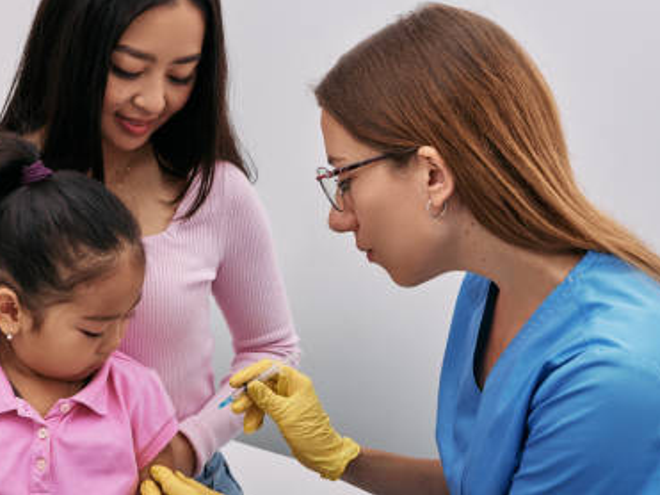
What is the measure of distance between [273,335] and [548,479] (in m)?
0.57

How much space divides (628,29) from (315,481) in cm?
104

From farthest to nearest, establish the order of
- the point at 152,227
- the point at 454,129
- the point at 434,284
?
1. the point at 434,284
2. the point at 152,227
3. the point at 454,129

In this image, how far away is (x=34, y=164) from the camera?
1111mm

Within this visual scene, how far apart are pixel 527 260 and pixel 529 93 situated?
20cm

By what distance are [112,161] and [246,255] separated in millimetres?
240

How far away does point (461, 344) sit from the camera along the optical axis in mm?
1357

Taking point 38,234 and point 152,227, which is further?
point 152,227

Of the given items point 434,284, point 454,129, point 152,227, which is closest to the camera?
point 454,129

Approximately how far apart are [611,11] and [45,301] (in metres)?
1.16

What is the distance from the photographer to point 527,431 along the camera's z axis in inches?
43.6

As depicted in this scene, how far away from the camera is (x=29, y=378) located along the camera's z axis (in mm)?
1146

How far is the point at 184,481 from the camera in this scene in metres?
1.19

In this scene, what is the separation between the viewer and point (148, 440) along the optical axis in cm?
118

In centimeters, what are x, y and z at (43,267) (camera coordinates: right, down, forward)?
(-33, 2, 106)

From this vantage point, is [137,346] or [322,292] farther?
[322,292]

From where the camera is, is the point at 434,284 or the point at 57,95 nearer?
the point at 57,95

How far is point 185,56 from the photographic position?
1.18 m

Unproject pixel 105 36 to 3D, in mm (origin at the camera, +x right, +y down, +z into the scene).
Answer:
(-278, -261, 1127)

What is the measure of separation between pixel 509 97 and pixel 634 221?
2.71 feet

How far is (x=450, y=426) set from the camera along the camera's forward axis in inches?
51.7

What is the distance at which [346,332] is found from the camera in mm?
2009

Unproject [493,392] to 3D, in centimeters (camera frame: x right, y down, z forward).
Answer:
(21, 18, 118)
